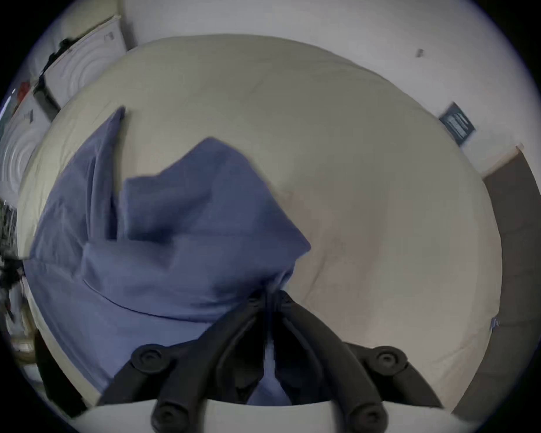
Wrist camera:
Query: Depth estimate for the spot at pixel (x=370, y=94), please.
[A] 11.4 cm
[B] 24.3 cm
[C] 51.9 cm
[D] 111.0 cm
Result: [B] 24.3 cm
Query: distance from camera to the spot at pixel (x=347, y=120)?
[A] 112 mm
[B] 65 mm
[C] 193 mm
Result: [C] 193 mm
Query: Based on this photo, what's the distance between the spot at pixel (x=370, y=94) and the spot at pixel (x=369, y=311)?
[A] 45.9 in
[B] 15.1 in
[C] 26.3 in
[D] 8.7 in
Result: [B] 15.1 in
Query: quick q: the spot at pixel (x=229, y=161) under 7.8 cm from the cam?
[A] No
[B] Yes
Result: [A] No
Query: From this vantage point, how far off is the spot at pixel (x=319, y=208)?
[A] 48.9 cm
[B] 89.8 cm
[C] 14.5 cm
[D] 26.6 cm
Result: [C] 14.5 cm
